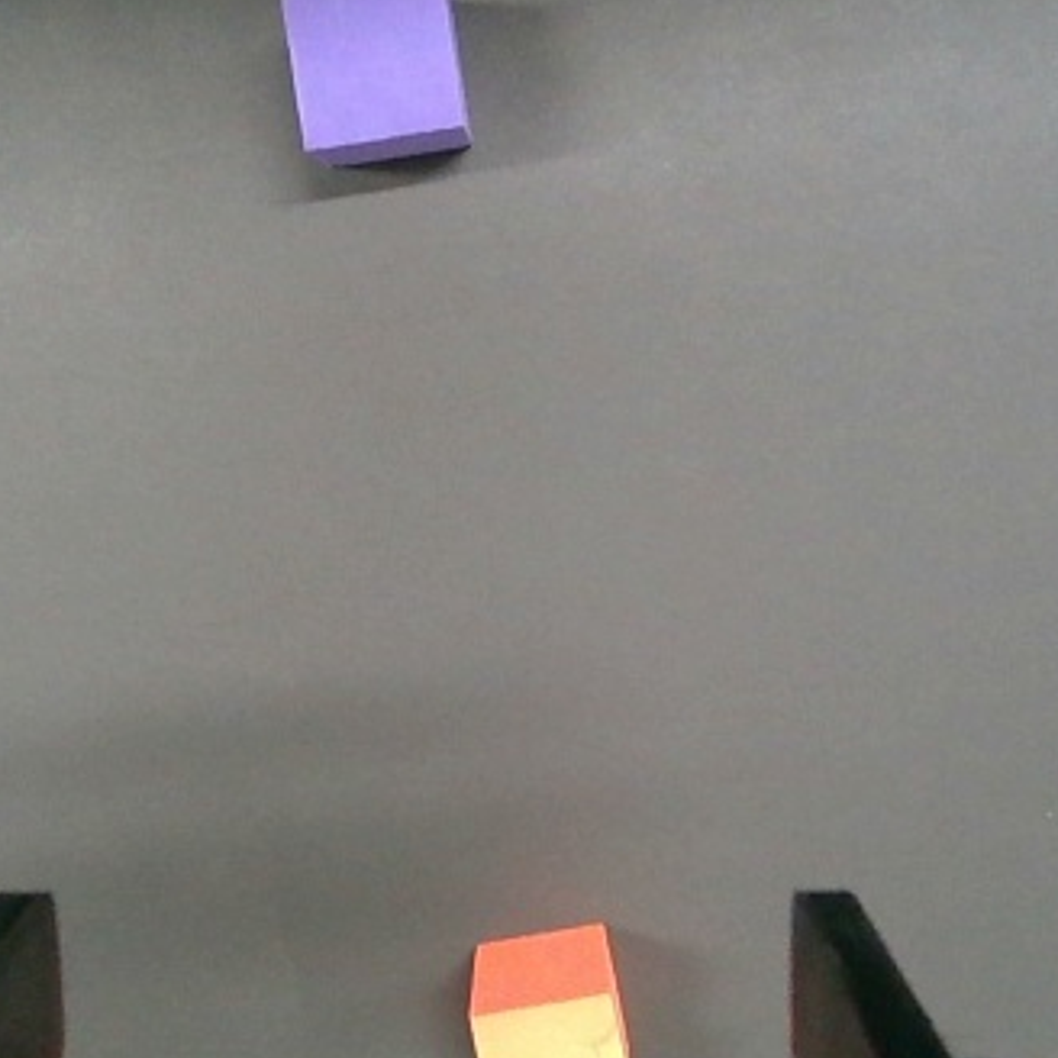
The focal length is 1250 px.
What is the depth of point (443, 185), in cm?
52.4
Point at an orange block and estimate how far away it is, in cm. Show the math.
Position in the image: (549, 1020)
Edges: (478, 1049), (624, 1024)
Apparent size = √((624 - 478)² + (1049 - 1024)²) = 148 px
Real size ≈ 6.2 cm
Depth = focal length × real size / apparent size = 1250 × 6.2 / 148 = 52.4 cm
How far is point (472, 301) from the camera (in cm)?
53.1
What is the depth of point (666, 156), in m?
0.519
